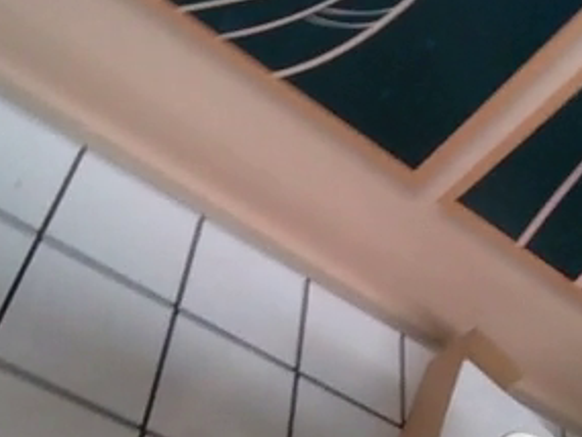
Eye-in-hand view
(1) Where along the depth axis is the surface at 29,264, counting from the camera? In millimeters, please. Number only.
Solution: 497
(2) What distance is there between the surface at 527,170 and the surface at 262,74? In millimeters, please. Number only.
Solution: 215
(3) What is the true 3D distance from the surface at 123,335 to the surface at 29,264? In millimeters, please. Number only.
Solution: 71
(4) What is the depth value of the surface at 158,386? In millimeters, please. Number only.
Solution: 494
(5) Which has the larger distance to the camera, the surface at 527,170 or the surface at 123,335?
Solution: surface at 527,170
(6) how far away is the surface at 442,50 from the camera in this shot
In millimeters, please. Number only.
Solution: 565
